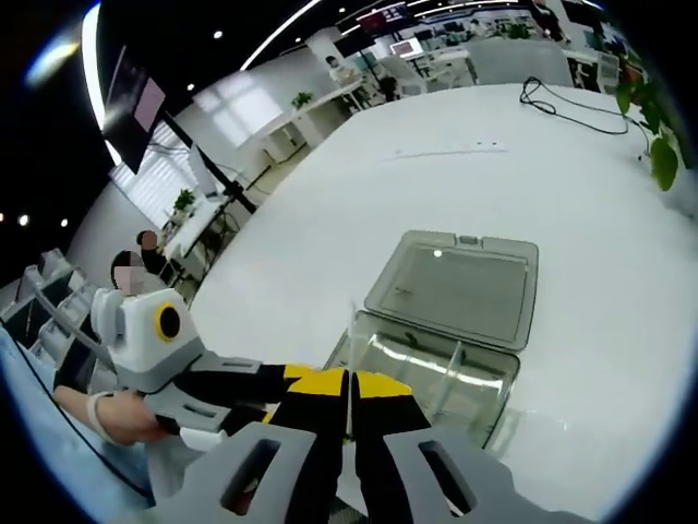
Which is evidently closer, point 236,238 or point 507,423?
point 507,423

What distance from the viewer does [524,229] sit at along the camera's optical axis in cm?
22.4

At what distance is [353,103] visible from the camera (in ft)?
10.66

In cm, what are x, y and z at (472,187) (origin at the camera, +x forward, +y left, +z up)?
(31.1, -19.3, 12.5)

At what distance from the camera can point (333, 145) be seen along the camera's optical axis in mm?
781

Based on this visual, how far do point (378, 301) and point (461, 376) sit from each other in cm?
11.4

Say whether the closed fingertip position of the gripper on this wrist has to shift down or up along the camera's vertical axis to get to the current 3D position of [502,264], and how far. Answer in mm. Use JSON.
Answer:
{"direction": "up", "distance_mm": 64}

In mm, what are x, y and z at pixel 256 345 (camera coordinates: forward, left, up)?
(338, 151, -128)

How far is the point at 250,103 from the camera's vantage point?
3.70 meters

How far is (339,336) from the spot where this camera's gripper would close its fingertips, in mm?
152

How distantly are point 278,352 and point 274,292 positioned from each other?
4.96 inches

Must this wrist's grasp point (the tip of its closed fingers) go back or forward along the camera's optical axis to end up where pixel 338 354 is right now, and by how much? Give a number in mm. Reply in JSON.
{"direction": "forward", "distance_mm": 85}

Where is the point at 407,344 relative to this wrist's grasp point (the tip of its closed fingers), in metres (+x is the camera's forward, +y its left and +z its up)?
(0.099, -0.055, -0.019)

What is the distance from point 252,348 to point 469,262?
13.37 inches

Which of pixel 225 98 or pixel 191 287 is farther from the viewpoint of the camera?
pixel 225 98

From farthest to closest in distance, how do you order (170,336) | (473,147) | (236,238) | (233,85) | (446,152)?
1. (233,85)
2. (236,238)
3. (446,152)
4. (473,147)
5. (170,336)

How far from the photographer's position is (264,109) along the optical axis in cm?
393.0

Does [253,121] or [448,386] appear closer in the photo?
[448,386]

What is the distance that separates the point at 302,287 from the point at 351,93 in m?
3.85

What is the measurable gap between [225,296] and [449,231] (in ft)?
1.63

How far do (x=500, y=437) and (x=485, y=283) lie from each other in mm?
148

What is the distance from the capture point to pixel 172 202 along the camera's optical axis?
3.40m

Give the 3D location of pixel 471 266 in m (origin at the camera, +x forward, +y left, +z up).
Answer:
(0.214, -0.125, 0.000)

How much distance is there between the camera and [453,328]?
184mm

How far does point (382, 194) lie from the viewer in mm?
415

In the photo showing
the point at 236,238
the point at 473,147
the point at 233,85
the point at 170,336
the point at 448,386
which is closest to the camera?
the point at 170,336

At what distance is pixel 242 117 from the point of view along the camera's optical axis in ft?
12.20
